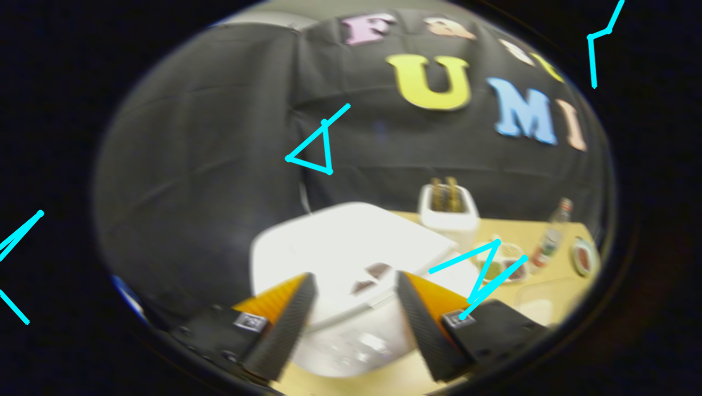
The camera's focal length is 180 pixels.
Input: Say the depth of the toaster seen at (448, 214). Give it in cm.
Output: 35.9 cm
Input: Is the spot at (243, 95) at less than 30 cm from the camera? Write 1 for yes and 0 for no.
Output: 0
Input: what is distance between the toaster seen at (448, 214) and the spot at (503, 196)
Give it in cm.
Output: 47.0 cm
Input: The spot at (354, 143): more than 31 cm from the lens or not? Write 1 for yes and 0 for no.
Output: 1
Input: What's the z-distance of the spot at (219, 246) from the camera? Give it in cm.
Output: 60.2 cm
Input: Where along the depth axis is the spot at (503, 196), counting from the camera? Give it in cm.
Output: 54.4 cm
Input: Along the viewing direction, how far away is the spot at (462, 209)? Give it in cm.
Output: 37.6 cm
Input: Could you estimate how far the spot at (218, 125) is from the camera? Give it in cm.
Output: 51.5 cm
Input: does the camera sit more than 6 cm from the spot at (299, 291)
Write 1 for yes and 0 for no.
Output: 1
